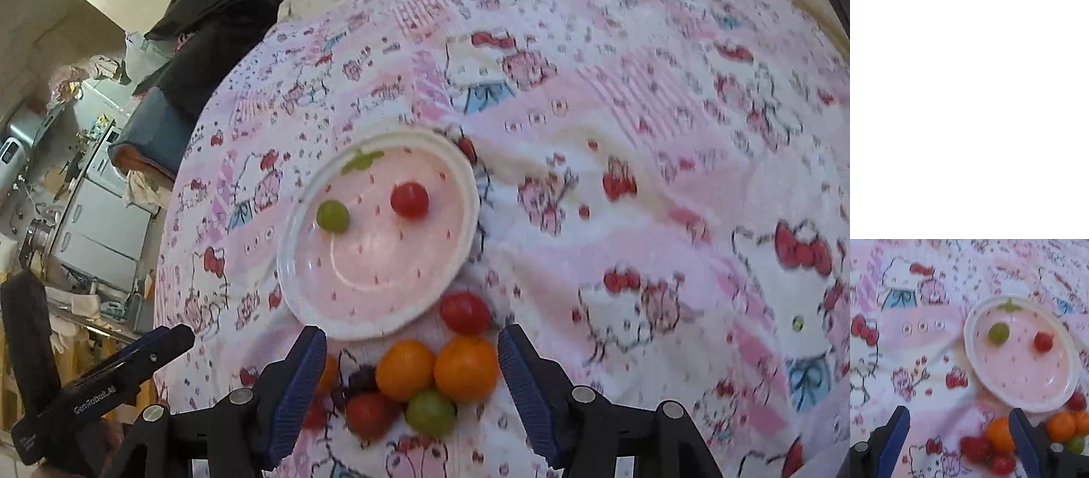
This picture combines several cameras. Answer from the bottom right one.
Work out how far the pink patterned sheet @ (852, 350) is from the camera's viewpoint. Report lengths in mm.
199 mm

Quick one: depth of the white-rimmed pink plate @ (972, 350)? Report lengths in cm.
24.3 cm

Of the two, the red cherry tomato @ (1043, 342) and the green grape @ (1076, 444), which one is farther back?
the red cherry tomato

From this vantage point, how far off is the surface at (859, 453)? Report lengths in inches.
2.5 in

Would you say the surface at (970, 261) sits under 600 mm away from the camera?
yes

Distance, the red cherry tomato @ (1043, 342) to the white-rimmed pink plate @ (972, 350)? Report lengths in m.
0.124 m

